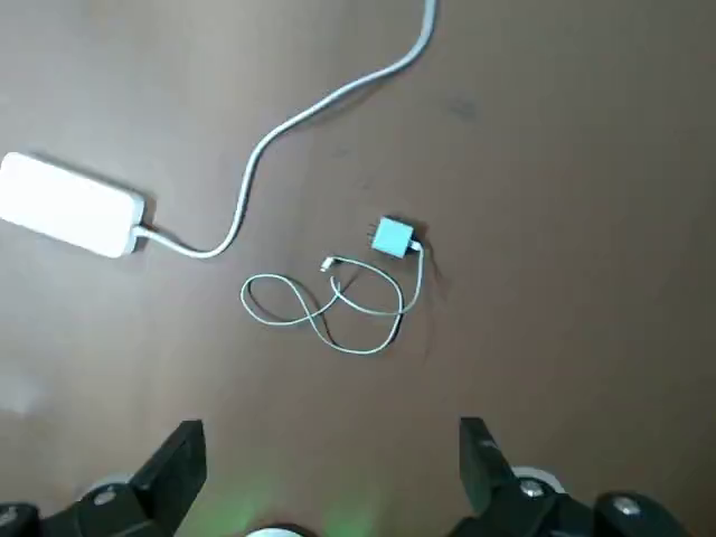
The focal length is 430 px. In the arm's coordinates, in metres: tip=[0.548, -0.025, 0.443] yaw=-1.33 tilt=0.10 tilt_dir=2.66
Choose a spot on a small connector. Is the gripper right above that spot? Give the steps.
Small connector: at (394, 241)
Spot straight below the gripper: (376, 248)
Error right in the picture ≈ 0.025 m
Error up in the picture ≈ 0.013 m
Picture right, in the arm's axes = (cos(yaw), sin(yaw)) = (cos(-1.33), sin(-1.33)) = (0.238, -0.971)
Picture up, in the arm's axes = (-sin(yaw), cos(yaw)) = (0.971, 0.238)
Move = error right × picture right + error up × picture up = 0.025 × (0.238, -0.971) + 0.013 × (0.971, 0.238) = (0.019, -0.021) m
Target = tip + move = (0.548, -0.025) + (0.019, -0.021) = (0.567, -0.046) m
Distance to move = √(0.019² + (-0.021)²) = 0.028 m
Lined up (within 0.02 m)? 0.028 ≥ 0.02, so no
